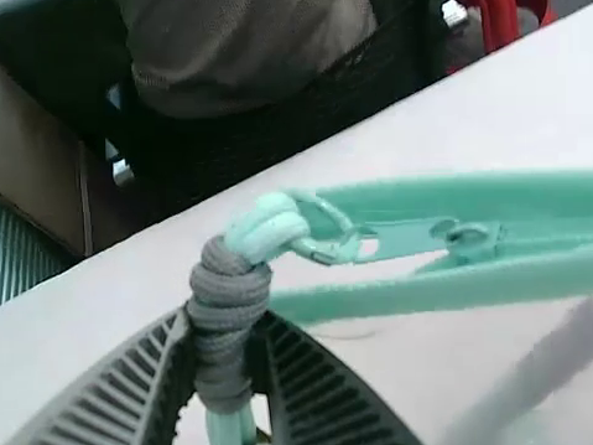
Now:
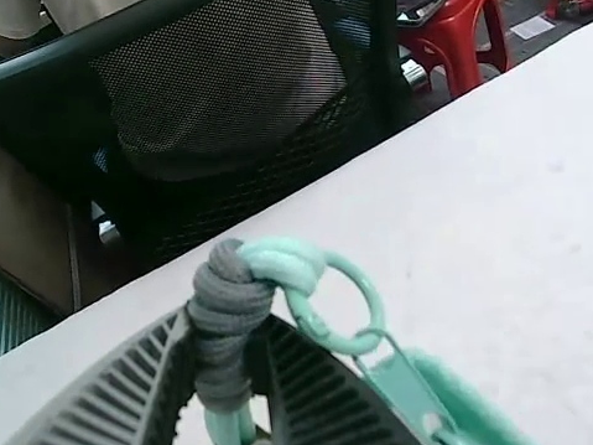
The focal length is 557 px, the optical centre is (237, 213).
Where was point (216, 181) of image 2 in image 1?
[234, 125]
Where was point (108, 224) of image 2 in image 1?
[122, 165]
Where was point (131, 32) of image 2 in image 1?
out of view
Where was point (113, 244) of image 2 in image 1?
[127, 186]
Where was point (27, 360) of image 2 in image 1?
[37, 304]
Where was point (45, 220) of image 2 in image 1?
[56, 155]
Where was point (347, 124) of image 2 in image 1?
[376, 70]
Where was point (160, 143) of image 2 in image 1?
[177, 82]
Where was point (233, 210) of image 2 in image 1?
[251, 156]
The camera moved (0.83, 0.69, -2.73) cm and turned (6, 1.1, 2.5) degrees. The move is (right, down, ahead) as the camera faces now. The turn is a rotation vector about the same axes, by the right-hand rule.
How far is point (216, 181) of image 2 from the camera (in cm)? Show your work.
In image 1: (234, 125)
Lens distortion: small
With the camera's turn undone = (234, 125) rotated by (-6, -1.1, -2.5) degrees = (221, 184)
Parallax in x = 221 - 216 = 5 px, too small to triangulate
Depth ≈ 77.1 cm
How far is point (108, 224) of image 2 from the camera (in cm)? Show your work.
In image 1: (122, 165)
Lens distortion: small
With the camera's turn undone = (122, 165) rotated by (-6, -1.1, -2.5) degrees = (110, 229)
Parallax in y = 229 - 224 = 5 px, too small to triangulate
Depth ≈ 80.9 cm
